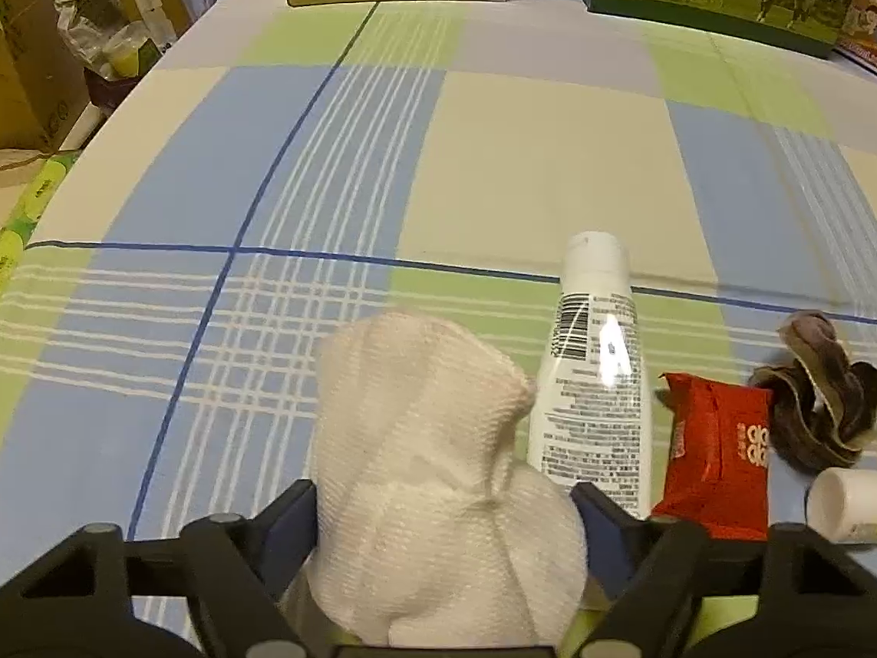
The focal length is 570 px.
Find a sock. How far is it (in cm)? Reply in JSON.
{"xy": [437, 470], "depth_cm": 12.2}
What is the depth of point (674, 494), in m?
0.172
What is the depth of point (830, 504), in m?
0.163
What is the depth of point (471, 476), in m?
0.121
